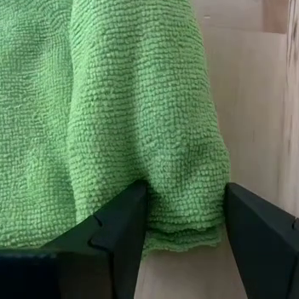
Prompt: In this image, how far are the gripper's fingertips from the rolled green towel at (147, 120)? Reply in plain English.
Response: Distance from the fingertips to the rolled green towel at (147, 120): 36 millimeters.

